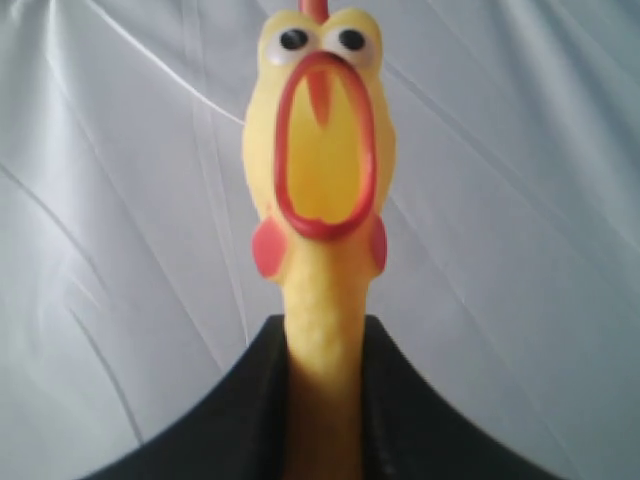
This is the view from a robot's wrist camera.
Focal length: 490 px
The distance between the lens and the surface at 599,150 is 73.0 cm.
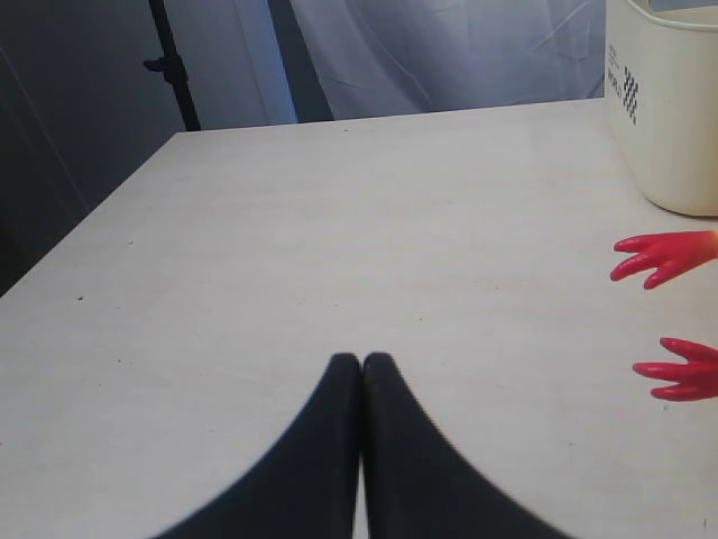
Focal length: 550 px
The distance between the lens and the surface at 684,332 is 33.1 cm.
